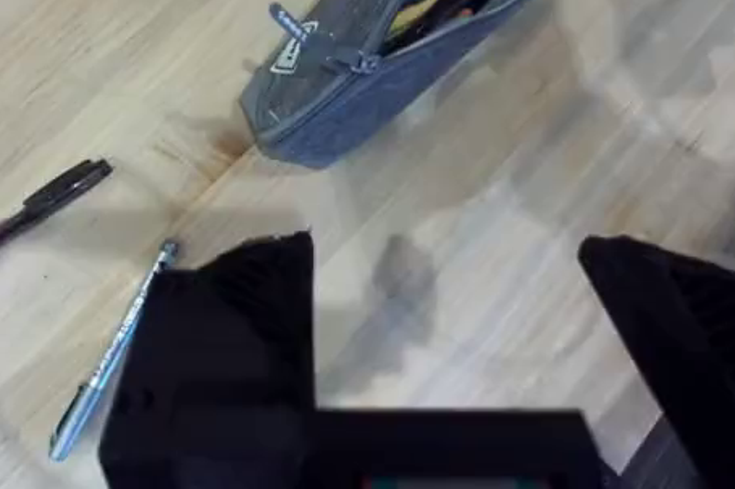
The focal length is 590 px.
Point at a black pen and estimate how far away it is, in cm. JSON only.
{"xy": [88, 173], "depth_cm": 36.1}
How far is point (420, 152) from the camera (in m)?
0.421
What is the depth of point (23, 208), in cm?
35.4
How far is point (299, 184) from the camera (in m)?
0.399
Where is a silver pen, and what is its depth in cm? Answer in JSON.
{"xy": [91, 389], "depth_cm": 35.1}
